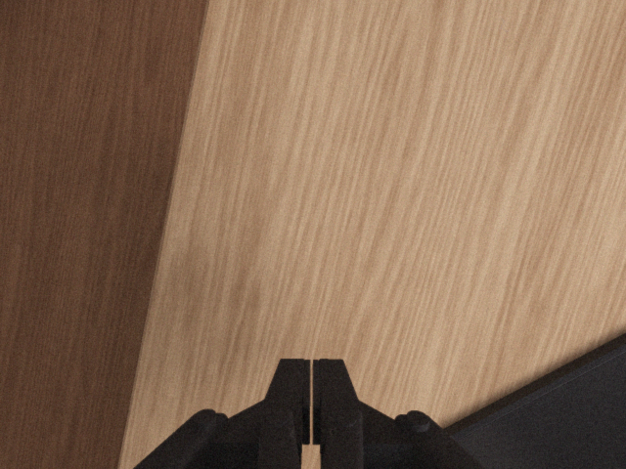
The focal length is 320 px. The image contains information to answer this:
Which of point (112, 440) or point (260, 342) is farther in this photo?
point (112, 440)

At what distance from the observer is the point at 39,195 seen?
2.883 feet

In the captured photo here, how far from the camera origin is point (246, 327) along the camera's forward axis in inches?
5.52

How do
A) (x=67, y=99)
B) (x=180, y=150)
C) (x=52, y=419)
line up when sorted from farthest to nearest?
(x=52, y=419), (x=67, y=99), (x=180, y=150)

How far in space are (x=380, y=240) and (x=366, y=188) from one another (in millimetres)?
23

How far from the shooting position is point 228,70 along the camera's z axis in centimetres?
12.8

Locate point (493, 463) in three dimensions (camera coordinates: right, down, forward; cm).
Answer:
(7.9, 10.0, 13.9)

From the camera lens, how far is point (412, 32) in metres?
0.127

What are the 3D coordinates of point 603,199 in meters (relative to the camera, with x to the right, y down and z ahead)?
(0.123, -0.015, 0.135)

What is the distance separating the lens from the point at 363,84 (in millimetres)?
129

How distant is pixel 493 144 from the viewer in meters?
0.132

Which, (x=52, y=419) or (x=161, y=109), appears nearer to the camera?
(x=161, y=109)

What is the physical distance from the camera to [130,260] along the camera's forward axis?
2.951ft

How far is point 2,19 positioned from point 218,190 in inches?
46.11

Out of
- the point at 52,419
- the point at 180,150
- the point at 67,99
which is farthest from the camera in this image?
the point at 52,419

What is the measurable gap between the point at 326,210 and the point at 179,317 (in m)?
0.079

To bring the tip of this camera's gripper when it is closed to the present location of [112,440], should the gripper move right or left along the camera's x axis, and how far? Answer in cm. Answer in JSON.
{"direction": "left", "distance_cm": 60.3}

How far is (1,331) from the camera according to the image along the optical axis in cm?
92.1

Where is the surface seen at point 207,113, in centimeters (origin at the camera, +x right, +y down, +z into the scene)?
(-4.3, -4.9, 13.0)

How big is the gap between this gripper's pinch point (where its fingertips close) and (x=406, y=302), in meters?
0.061

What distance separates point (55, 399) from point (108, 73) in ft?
3.113

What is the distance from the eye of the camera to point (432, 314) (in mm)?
140

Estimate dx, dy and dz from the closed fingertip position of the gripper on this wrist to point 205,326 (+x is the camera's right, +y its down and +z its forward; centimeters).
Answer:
(-4.7, -0.2, 4.3)

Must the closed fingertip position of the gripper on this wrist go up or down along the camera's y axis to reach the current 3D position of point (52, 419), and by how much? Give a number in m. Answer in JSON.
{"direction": "down", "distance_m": 0.512}

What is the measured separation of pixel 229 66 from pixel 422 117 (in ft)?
0.266

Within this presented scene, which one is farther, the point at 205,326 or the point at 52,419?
the point at 52,419

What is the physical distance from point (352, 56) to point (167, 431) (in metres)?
0.183
